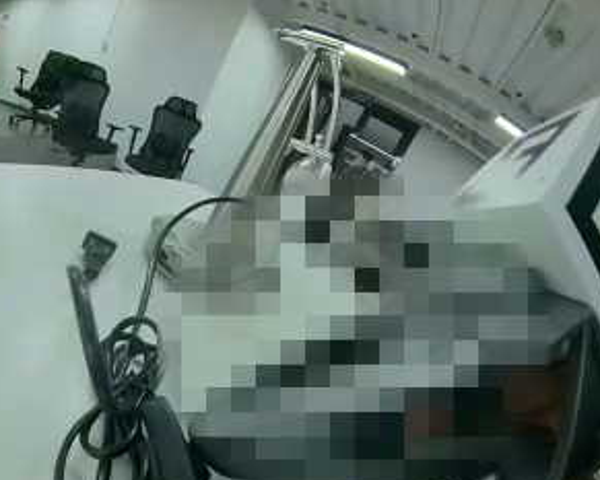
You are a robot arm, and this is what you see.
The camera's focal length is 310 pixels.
**Question:** Between the black inline switch at (x=176, y=474) and the point at (x=64, y=116), which is further from where the shot was taken? Reply in plain English.
**Answer:** Farther: the point at (x=64, y=116)

**Question:** Between the point at (x=180, y=116) and the point at (x=77, y=365), which is further from where the shot was taken? Reply in plain English.
**Answer:** Farther: the point at (x=180, y=116)

**Question:** Can you tell how far the point at (x=174, y=456) is from the camera? Reply in plain English.
**Answer:** 8.6 cm.

**Question:** depth of the point at (x=297, y=458)
Reply in plain English.
**Answer:** That's 8.1 cm.

**Question:** Give me the depth of the point at (x=31, y=431). Reply in plain English.
**Answer:** 7.6 cm from the camera.

